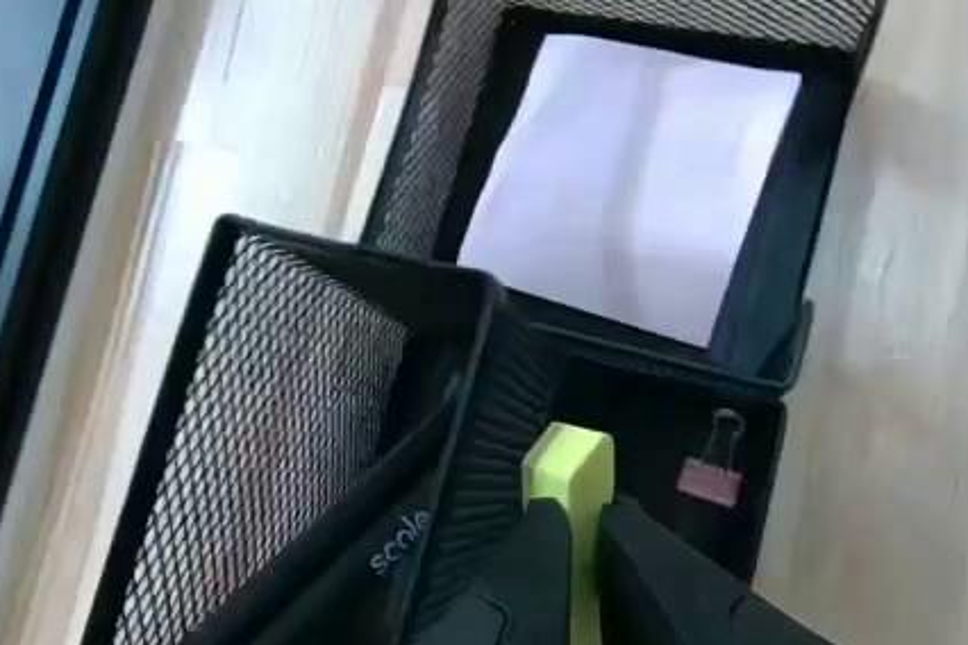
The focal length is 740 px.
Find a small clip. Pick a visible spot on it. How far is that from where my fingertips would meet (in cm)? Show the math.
Where the fingertips would meet: pixel (602, 538), depth ≈ 11.0 cm
Small clip: pixel (707, 482), depth ≈ 19.8 cm
Ahead = object depth - fingertip depth = 19.8 - 11.0 = 8.8 cm
Right of the fingertips ≈ 3.7 cm
Down from the fingertips ≈ 0.0 cm
Distance = sqrt(ahead^2 + right^2 + down^2) = sqrt(8.8^2 + 3.7^2 + 0.0^2) = 9.5 cm
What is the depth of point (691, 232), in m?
0.195
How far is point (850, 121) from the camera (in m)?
0.207
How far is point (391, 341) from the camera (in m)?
0.217
